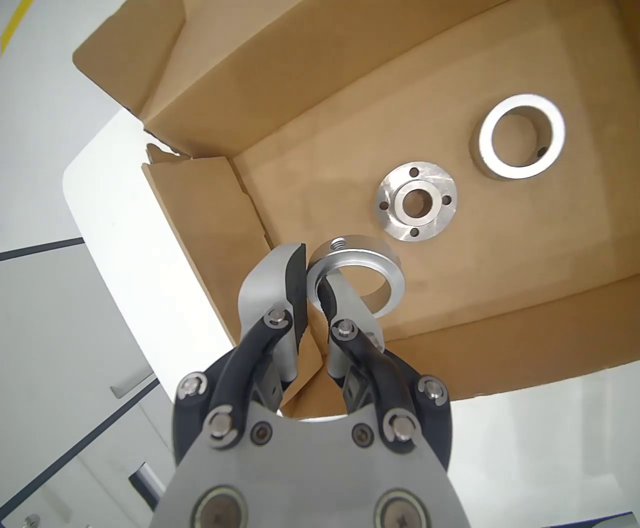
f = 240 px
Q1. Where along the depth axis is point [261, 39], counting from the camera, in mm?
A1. 122

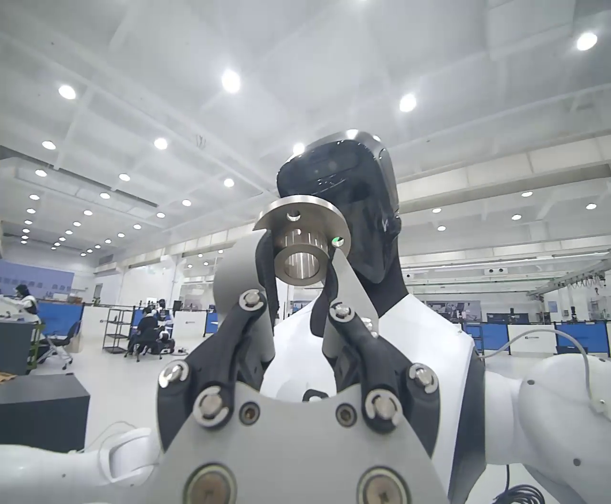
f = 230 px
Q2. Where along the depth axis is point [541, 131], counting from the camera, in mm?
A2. 3229

